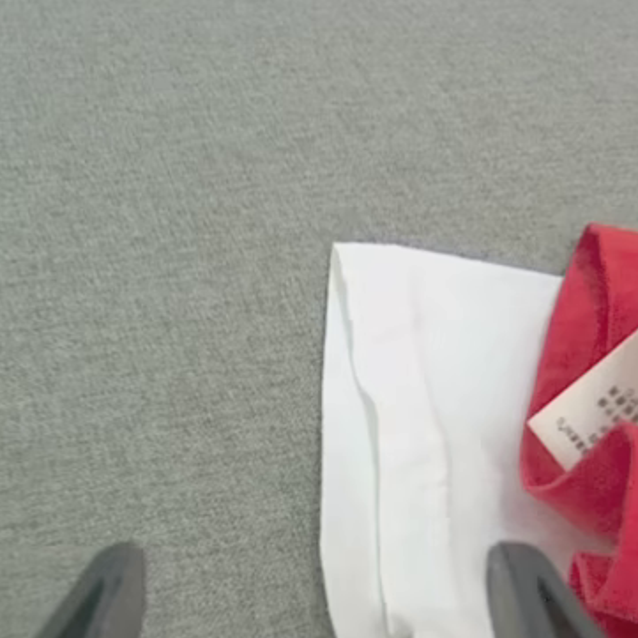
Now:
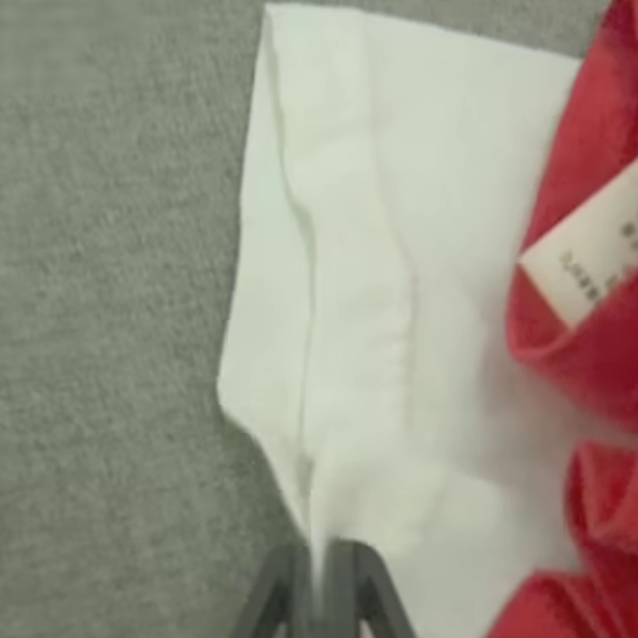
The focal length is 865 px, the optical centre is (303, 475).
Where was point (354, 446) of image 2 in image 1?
[415, 560]
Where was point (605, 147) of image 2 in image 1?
[584, 341]
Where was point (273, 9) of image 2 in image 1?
[339, 247]
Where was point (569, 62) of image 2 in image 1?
[554, 279]
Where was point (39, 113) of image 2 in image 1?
[176, 321]
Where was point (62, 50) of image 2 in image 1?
[189, 275]
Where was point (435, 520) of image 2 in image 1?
[477, 609]
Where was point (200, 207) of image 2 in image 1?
[293, 386]
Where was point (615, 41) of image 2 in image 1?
[586, 263]
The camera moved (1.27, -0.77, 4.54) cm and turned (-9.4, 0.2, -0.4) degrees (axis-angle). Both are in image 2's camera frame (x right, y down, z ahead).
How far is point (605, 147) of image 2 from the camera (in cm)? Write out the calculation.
Match in image 1: (584, 341)
Lens distortion: small
Without the rotation = (584, 341) rotated by (9.4, -0.2, 0.4) degrees = (593, 193)
Shift in y = 193 - 147 = 46 px
Pixels from centre = 193 - 475 = -282 px
Depth = (focal length · move down - pixels from centre · move ahead) / shift = (865 · (-0.77) - (-282) · 4.54) / 46 = (-666.05 - (-1280.28)) / 46 = 614.23 / 46 = 13.4 cm
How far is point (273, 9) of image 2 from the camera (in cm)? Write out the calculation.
Match in image 1: (339, 247)
Lens distortion: small
Without the rotation = (339, 247) rotated by (9.4, -0.2, 0.4) degrees = (340, 87)
Shift in y = 87 - 9 = 78 px
Pixels from centre = 87 - 475 = -388 px
Depth = (focal length · move down - pixels from centre · move ahead) / shift = (865 · (-0.77) - (-388) · 4.54) / 78 = (-666.05 - (-1761.52)) / 78 = 1095.47 / 78 = 14.0 cm
